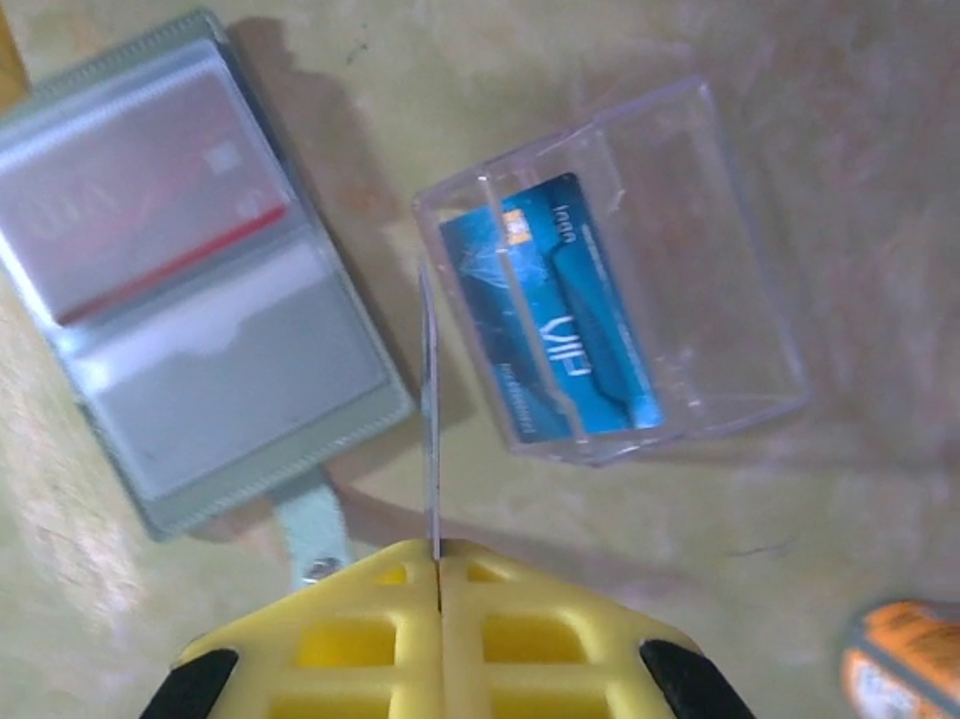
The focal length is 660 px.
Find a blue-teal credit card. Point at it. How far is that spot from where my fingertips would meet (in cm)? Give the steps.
Where the fingertips would meet: pixel (438, 572), depth ≈ 9.3 cm
Blue-teal credit card: pixel (553, 246), depth ≈ 21.0 cm
Ahead = object depth − fingertip depth = 21.0 − 9.3 = 11.7 cm
Right of the fingertips ≈ 3.9 cm
Down from the fingertips ≈ -5.9 cm
Distance = √(ahead² + right² + down²) = √(11.7² + 3.9² + (-5.9)²) = 13.7 cm
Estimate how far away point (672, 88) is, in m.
0.25
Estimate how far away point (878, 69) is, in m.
0.26
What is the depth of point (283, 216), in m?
0.22
